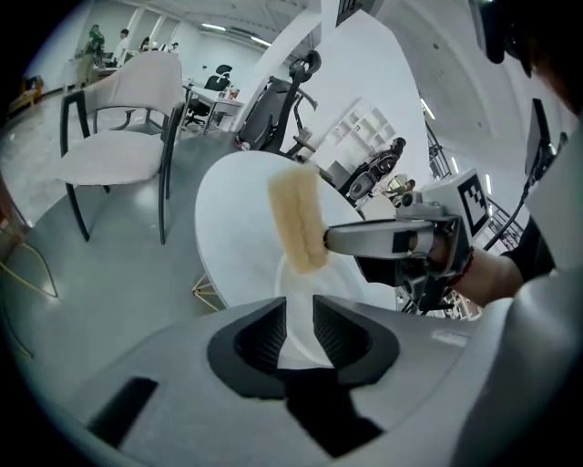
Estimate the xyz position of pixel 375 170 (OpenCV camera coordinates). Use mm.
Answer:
(1339, -1063, 2081)

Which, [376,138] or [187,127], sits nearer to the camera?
[187,127]

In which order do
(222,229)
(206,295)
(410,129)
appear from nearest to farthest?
(222,229)
(206,295)
(410,129)

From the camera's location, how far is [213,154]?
4.057ft

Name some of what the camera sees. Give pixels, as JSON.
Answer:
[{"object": "plate", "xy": [330, 278]}]

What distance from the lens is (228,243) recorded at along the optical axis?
0.436ft

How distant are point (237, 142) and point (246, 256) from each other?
1994mm

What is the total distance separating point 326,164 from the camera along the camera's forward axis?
7.994ft

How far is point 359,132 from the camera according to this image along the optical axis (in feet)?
7.522

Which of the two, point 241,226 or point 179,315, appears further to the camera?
point 179,315

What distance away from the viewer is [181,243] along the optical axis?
0.634 m

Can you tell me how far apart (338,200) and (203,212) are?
409 millimetres

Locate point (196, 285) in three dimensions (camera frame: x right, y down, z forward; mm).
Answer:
(-499, 262, 564)

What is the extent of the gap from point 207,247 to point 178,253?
738 mm

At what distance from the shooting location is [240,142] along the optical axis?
1.538 m

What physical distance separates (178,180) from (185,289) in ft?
2.719

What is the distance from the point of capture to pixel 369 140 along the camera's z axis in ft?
7.683

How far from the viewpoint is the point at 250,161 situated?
24.4 cm
